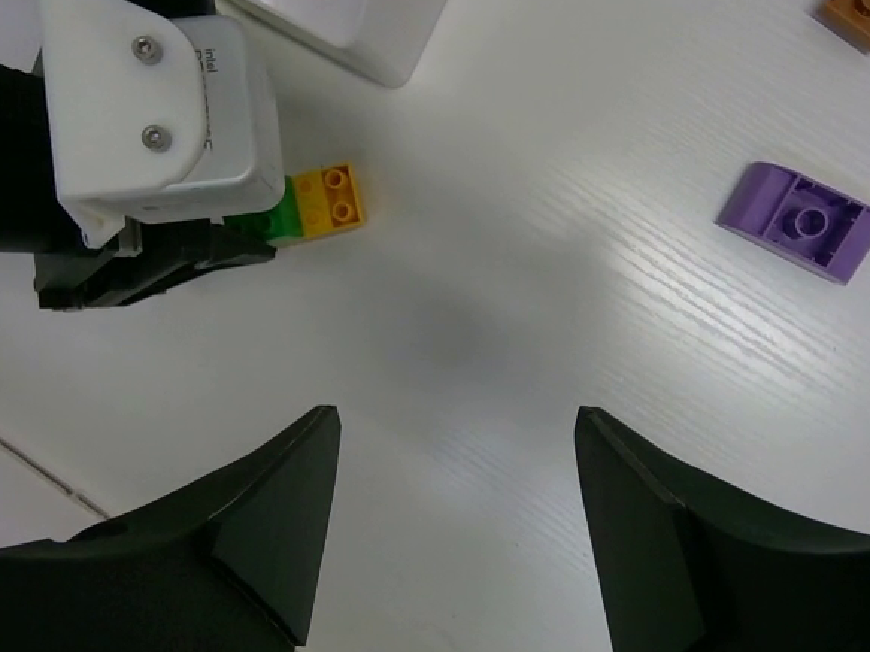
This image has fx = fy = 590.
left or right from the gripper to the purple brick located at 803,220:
Right.
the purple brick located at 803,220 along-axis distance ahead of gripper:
120 mm.
